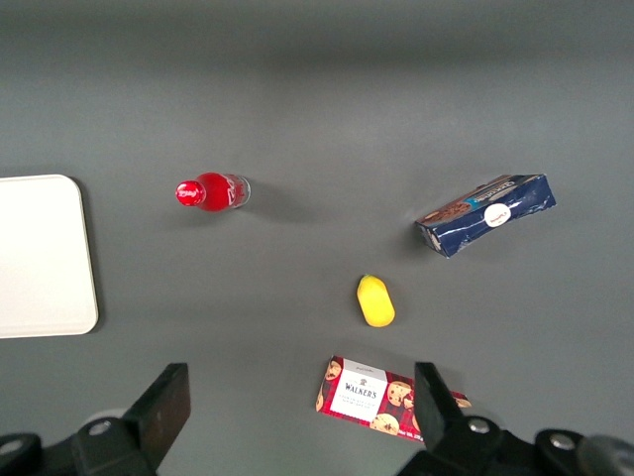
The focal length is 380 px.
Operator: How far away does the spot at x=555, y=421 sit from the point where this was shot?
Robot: 63.6 cm
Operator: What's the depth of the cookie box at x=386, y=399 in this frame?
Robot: 58.1 cm
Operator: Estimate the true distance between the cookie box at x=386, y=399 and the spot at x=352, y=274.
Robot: 19.7 cm
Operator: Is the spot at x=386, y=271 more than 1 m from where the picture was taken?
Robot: nope
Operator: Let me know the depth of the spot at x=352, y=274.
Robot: 61.0 cm
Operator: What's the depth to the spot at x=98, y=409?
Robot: 65.2 cm
